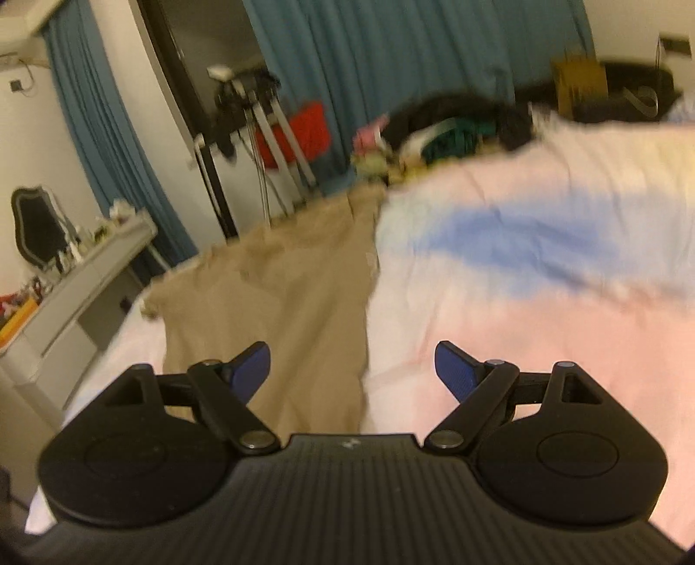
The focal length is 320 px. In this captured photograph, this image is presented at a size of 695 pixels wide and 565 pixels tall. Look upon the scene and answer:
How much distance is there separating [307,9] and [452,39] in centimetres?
69.0

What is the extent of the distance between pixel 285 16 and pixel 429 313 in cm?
150.8

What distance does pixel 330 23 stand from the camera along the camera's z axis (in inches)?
44.34

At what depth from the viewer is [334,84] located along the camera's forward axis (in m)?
1.307

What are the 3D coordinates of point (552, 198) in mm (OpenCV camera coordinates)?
(290, -112, 400)

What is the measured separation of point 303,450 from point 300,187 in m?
1.222

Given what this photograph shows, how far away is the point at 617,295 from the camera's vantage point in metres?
0.244

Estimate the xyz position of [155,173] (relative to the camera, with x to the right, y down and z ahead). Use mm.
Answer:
(-1127, -578, 1529)

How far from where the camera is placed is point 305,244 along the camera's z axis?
0.503m

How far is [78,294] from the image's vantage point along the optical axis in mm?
1017

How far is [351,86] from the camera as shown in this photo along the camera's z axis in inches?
51.23

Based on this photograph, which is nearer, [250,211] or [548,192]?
[548,192]

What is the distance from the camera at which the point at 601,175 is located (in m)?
0.378

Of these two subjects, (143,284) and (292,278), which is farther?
(143,284)

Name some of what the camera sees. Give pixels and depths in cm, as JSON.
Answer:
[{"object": "metal rack", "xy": [272, 147], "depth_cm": 106.1}, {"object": "white desk", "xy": [82, 278], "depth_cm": 105.9}]

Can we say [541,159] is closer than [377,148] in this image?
Yes

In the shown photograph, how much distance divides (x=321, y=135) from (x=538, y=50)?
4.332ft

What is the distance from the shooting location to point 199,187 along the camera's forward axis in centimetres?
160.1
